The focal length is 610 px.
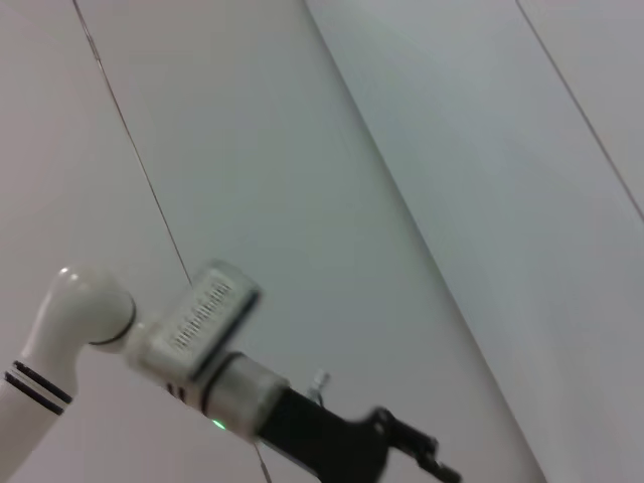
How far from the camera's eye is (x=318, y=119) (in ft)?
3.016

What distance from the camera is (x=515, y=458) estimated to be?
0.839 metres

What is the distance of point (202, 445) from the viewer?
795 mm

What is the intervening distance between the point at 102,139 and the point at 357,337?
458 millimetres

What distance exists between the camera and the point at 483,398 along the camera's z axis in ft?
2.802

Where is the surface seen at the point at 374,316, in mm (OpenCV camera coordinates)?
(66, 106, 879)

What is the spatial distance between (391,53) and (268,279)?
1.183ft

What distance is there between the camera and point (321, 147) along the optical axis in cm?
91.3

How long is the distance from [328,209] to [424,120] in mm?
188

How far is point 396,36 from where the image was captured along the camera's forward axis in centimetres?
83.7

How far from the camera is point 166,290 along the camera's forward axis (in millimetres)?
835

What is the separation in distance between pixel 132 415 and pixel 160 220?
26.1cm

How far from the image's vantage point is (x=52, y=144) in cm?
85.1

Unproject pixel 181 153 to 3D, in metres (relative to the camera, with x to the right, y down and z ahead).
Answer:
(-0.213, -0.130, 0.882)

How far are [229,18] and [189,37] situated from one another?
6.8 cm

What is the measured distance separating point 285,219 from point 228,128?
160mm

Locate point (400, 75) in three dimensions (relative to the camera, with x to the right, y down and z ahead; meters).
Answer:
(0.100, -0.232, 0.848)

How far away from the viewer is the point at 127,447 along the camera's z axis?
773 mm
